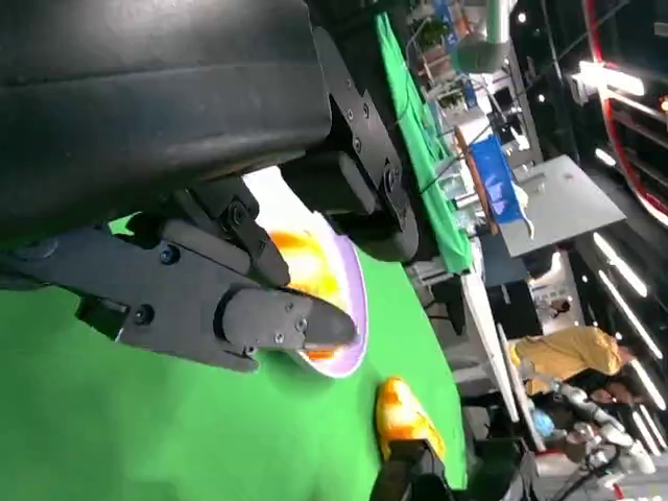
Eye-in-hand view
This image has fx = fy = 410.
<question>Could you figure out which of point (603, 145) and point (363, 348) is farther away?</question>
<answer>point (603, 145)</answer>
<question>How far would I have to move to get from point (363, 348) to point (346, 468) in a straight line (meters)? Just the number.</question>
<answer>0.10</answer>
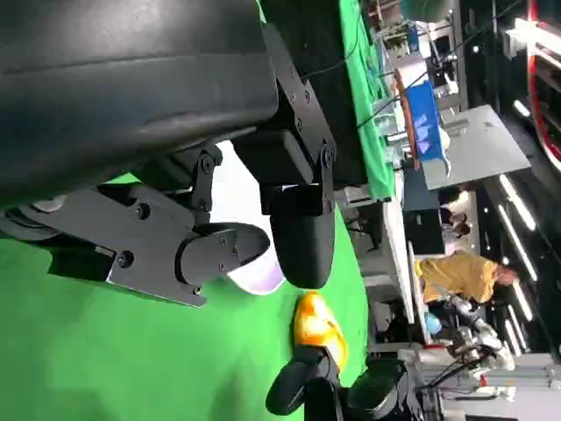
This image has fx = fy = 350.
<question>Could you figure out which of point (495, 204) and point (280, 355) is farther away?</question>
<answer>point (495, 204)</answer>
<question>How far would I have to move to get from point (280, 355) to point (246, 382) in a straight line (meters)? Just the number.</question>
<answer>0.07</answer>
